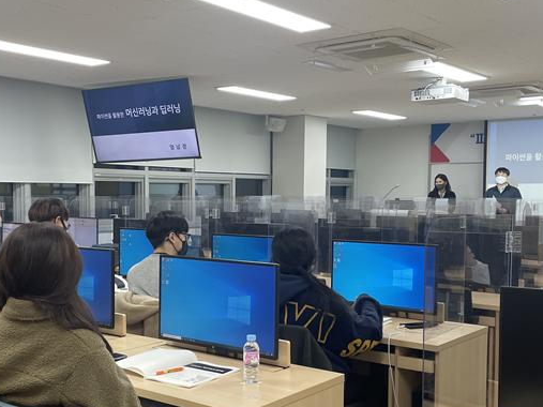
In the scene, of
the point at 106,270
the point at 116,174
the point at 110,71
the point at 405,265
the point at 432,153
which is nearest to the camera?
the point at 106,270

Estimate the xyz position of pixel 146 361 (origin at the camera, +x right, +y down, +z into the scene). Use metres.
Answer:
(-0.47, 0.59, 2.45)

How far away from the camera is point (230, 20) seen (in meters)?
4.78

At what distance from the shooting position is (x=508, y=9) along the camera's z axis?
14.8ft

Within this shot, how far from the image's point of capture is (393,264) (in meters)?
3.65

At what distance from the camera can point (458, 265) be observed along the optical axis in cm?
307

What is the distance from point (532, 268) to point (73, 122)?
19.1 ft

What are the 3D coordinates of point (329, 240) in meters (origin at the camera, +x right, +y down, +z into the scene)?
(0.49, 0.32, 5.67)

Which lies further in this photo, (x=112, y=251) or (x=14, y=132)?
(x=14, y=132)

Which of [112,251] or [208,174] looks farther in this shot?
[208,174]

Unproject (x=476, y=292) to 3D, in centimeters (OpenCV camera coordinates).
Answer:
(102, 45, 329)

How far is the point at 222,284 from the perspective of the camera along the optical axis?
8.21 ft

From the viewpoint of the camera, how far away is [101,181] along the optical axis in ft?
28.2

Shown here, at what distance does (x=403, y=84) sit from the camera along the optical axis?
25.0ft

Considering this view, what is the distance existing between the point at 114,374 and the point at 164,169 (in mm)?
7668

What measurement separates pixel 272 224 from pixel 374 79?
2.41 metres

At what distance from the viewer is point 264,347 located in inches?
95.4

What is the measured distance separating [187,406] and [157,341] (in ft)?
2.78

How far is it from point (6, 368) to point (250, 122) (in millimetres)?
8974

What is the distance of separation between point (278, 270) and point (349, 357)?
2.83 ft

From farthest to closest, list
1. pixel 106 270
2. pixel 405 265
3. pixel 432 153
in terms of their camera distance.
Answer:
pixel 432 153 > pixel 405 265 > pixel 106 270

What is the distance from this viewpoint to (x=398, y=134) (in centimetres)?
1253

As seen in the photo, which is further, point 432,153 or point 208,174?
point 432,153
